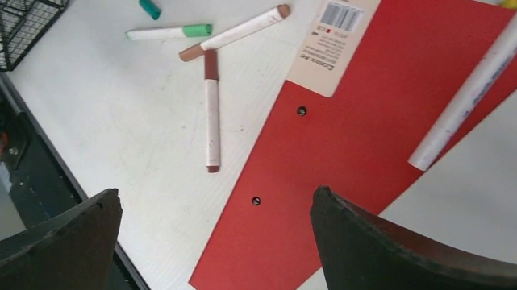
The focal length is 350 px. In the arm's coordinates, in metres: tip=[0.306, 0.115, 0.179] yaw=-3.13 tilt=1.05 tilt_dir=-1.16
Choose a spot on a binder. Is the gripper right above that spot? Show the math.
Binder: pixel (360, 119)
Where the gripper would land: (324, 184)
Offset right in the image ≈ 0.028 m
Offset up in the image ≈ 0.048 m
Image right, in the arm's axes = (cos(yaw), sin(yaw)) = (cos(-3.13), sin(-3.13)) = (-1.000, -0.012)
Image up, in the arm's axes = (-sin(yaw), cos(yaw)) = (0.012, -1.000)
Move = offset right × image right + offset up × image up = 0.028 × (-1.000, -0.012) + 0.048 × (0.012, -1.000) = (-0.027, -0.048) m
Goal = tip + move = (0.306, 0.115) + (-0.027, -0.048) = (0.279, 0.067) m
Distance to move = √((-0.027)² + (-0.048)²) = 0.055 m
Lined up (within 0.02 m)? 0.055 ≥ 0.02, so no
